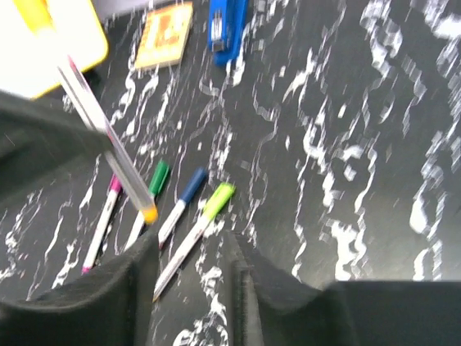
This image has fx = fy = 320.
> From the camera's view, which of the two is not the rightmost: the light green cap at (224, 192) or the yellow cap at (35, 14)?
the yellow cap
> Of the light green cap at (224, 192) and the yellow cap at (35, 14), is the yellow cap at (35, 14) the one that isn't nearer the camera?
no
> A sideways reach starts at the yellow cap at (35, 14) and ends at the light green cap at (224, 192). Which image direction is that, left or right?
right
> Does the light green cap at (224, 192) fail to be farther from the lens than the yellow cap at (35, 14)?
no
